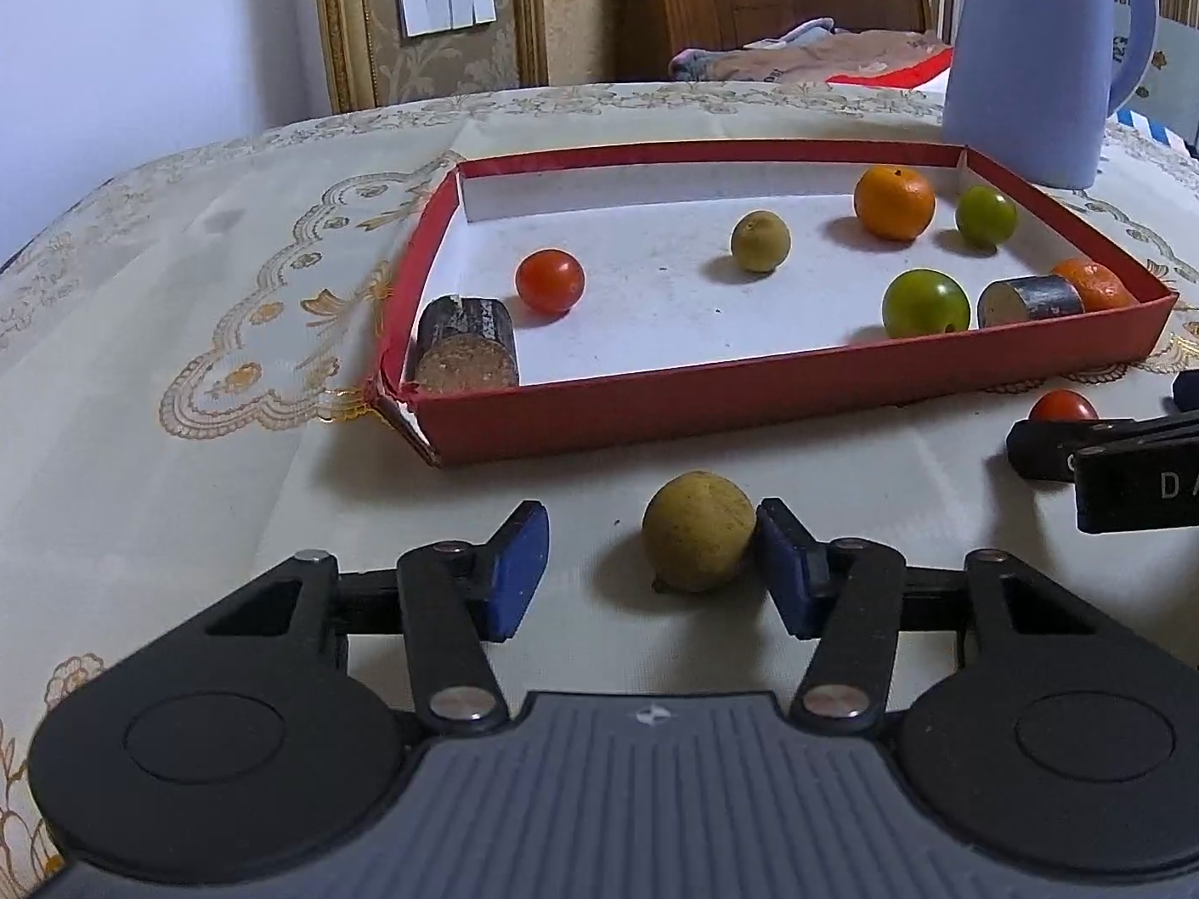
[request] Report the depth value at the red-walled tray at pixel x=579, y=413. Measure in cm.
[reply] 17.7
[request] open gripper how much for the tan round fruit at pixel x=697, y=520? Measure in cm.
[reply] 2.4
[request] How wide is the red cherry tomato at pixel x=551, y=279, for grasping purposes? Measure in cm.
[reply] 2.7
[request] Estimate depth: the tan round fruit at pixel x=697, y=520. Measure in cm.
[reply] 13.5
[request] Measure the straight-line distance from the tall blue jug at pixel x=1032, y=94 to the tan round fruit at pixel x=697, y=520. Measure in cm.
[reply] 45.8
